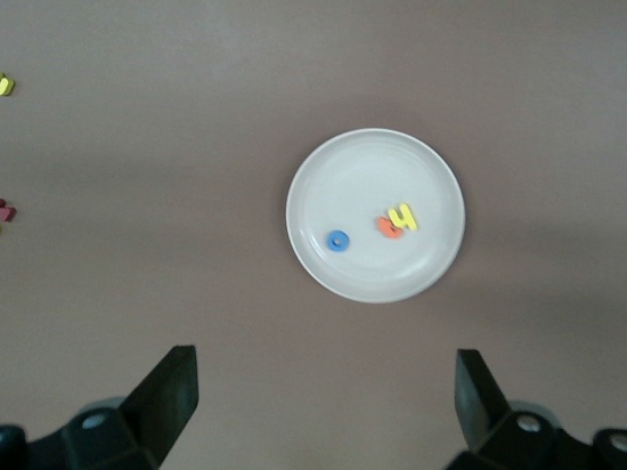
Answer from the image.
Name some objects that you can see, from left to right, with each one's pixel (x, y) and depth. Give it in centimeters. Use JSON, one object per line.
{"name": "white plate", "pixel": [336, 196], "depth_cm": 51.0}
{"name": "orange plastic letter", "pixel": [384, 225], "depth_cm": 50.9}
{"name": "yellow plastic letter", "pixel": [406, 219], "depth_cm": 50.4}

